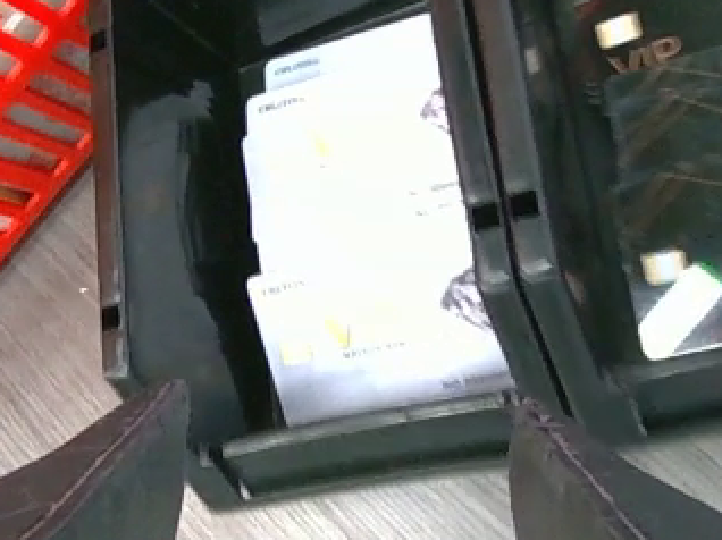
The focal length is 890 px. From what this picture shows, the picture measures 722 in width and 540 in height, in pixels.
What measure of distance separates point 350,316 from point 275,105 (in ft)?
0.260

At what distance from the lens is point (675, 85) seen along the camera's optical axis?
264 mm

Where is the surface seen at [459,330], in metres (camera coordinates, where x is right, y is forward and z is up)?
(0.030, 0.274, -0.019)

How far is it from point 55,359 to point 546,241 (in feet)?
0.759

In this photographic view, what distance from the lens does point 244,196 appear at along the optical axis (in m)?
0.320

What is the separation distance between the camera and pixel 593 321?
0.226 m

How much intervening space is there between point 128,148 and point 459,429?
0.421 feet

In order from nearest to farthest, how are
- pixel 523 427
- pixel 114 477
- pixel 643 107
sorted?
pixel 114 477 < pixel 523 427 < pixel 643 107

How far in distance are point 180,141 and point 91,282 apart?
0.092 metres

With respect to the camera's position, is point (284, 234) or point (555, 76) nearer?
point (555, 76)

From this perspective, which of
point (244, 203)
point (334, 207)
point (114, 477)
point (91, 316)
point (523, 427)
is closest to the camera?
point (114, 477)

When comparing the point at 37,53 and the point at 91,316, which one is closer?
the point at 37,53

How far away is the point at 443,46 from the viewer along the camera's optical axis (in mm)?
224

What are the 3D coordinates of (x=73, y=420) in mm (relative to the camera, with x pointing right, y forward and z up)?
(-113, 347, -60)

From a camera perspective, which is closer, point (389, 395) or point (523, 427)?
point (523, 427)

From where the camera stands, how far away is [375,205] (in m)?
0.285

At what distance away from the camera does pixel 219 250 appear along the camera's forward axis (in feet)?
0.991

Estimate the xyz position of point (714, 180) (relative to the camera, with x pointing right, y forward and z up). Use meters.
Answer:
(0.101, 0.254, 0.025)

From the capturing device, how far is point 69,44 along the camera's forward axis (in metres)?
0.312

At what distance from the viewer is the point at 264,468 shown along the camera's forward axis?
10.39 inches

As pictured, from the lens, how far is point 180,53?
0.308m

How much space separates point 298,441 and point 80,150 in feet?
0.539
